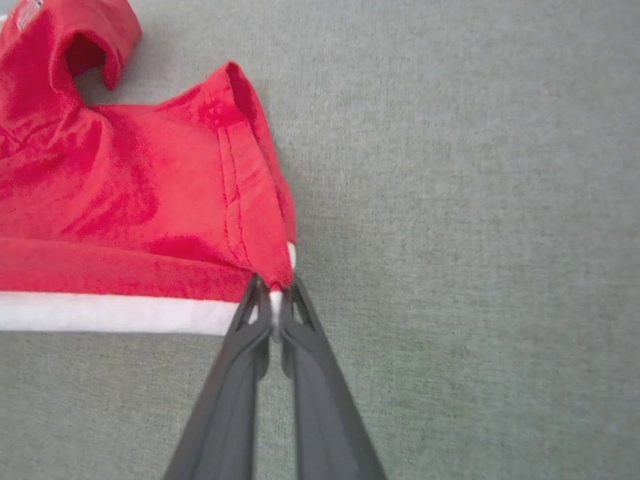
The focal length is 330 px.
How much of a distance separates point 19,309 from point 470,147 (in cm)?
21.6

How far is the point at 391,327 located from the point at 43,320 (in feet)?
0.494

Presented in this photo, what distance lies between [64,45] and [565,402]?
276 millimetres

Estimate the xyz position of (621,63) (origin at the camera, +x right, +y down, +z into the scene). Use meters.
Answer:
(0.148, -0.087, 0.173)

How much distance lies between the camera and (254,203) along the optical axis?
0.455 ft

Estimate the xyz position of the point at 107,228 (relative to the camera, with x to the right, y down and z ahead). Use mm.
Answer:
(-103, -6, 148)

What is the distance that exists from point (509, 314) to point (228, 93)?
6.39 inches

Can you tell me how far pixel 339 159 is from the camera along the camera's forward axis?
0.166 metres

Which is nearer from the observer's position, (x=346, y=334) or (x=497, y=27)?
(x=346, y=334)

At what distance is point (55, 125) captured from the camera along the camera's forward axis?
164 millimetres

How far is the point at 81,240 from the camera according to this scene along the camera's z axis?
0.144 metres

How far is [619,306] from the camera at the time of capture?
5.48 inches

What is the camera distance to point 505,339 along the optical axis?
139 mm

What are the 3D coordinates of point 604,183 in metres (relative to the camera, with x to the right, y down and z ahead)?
(0.121, -0.025, 0.154)

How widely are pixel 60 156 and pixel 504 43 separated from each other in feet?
0.811

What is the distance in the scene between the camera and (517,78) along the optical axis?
6.82 inches

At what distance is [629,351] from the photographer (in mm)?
135

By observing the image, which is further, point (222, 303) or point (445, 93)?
point (445, 93)

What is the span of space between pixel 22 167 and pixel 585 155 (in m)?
0.282

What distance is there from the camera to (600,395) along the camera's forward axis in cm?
13.2
